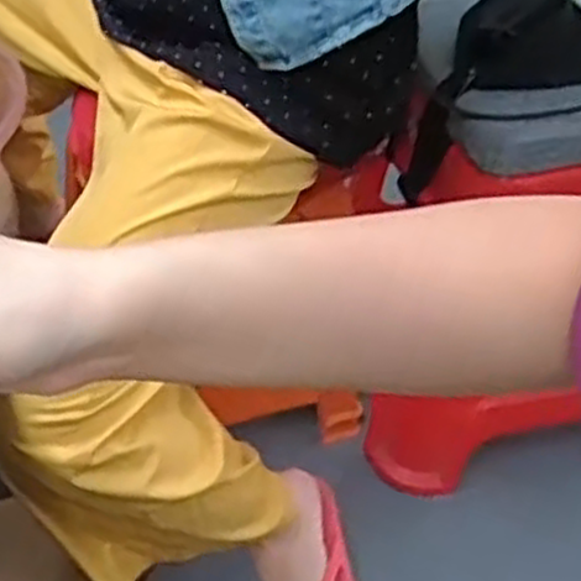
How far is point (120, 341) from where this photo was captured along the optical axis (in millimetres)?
295

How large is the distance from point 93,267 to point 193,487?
584 mm

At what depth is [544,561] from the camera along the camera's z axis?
111.9cm

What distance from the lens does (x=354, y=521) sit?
1.095m

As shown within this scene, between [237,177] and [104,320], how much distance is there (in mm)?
538

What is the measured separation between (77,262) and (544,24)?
82.1 centimetres

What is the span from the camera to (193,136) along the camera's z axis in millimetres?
799

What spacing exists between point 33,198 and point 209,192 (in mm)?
686

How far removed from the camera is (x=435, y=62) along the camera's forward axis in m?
1.087

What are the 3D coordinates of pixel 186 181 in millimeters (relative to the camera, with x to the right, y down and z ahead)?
(-89, -93, 796)

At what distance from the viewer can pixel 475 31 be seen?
1012mm

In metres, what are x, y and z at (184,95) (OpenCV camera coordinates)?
(-0.091, -0.168, 0.804)

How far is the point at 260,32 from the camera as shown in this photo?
779mm

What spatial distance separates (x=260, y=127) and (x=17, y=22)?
428 millimetres

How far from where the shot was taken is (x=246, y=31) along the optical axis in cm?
78.0

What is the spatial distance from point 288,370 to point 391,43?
0.531 meters

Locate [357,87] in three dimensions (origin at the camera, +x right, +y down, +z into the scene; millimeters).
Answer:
(55, -175, 829)

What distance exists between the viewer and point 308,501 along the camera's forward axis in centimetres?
107.7
